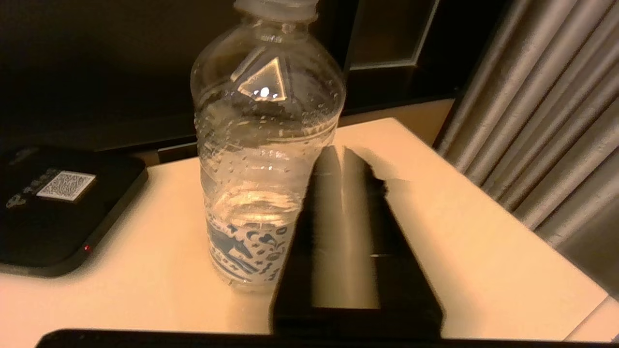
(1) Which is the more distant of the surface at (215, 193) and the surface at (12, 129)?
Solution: surface at (12, 129)
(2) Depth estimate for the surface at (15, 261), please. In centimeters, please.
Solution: 17.9
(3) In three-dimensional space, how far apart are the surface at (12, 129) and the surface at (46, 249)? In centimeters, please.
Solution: 25.5
